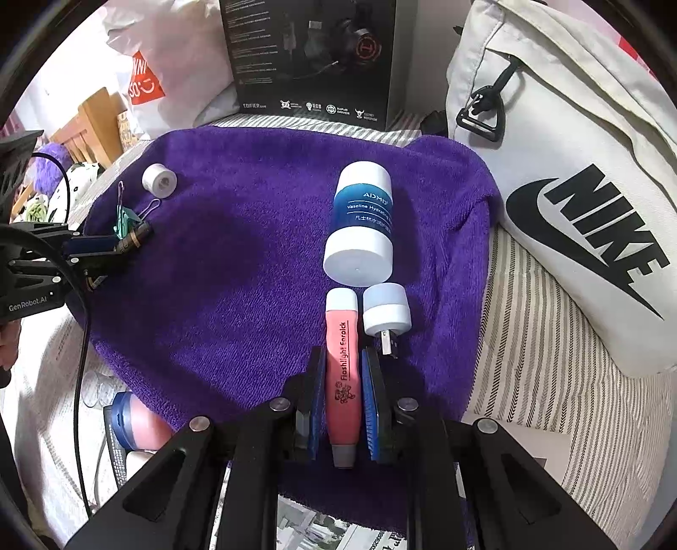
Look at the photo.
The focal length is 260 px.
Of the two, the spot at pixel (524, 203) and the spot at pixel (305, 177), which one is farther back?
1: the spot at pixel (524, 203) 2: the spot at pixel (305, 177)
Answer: 2
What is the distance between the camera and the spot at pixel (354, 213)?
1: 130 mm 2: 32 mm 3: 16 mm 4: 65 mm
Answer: 1
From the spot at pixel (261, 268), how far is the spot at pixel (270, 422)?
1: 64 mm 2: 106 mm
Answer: 2
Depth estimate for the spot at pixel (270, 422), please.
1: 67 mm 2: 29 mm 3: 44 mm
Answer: 1
